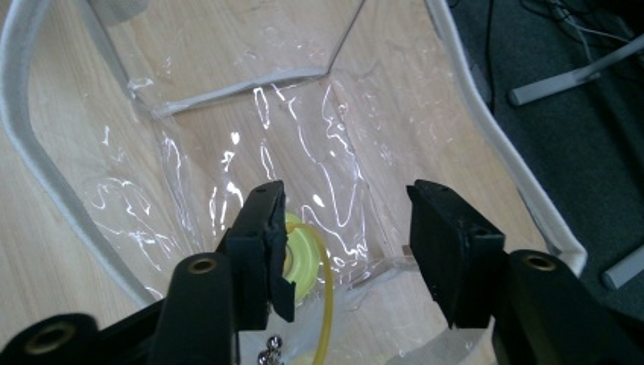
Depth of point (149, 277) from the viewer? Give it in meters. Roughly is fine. 0.30 m
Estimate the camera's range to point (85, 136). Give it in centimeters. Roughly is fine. 31 cm
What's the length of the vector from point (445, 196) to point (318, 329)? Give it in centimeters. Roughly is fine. 27 cm
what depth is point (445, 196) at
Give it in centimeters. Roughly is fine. 9 cm
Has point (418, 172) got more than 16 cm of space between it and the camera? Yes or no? yes
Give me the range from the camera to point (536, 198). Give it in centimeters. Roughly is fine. 16 cm
